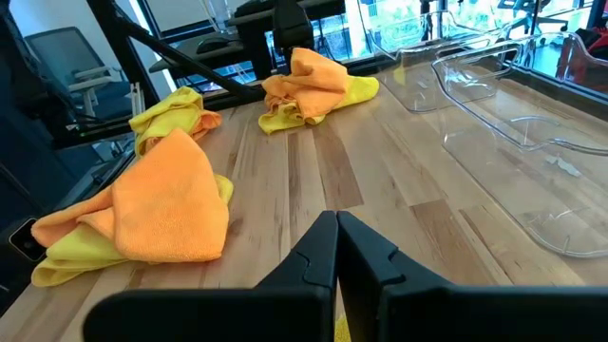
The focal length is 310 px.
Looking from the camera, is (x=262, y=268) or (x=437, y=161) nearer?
(x=262, y=268)

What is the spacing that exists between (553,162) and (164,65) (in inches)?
31.57

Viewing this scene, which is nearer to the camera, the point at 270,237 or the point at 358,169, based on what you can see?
the point at 270,237

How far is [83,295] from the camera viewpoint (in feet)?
1.079

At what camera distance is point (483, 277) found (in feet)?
0.816

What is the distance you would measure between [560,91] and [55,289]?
0.721m

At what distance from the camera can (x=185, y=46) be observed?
129.6 centimetres

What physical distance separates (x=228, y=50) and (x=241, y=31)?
85mm

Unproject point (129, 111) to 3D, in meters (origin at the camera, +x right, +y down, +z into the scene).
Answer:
(-0.466, -0.157, 0.794)

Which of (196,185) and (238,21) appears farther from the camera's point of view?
(238,21)

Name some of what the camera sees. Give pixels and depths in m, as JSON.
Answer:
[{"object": "office chair", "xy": [70, 62], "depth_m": 2.574}]

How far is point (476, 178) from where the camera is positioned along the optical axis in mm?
351

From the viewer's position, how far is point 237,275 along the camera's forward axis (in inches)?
12.13

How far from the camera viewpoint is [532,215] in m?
0.290

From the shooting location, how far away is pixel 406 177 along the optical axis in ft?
1.247

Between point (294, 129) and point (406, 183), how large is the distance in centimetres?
25.9

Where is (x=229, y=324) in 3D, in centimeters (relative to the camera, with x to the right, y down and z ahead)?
(-0.9, 1.8, 3.5)

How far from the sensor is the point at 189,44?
4.287ft
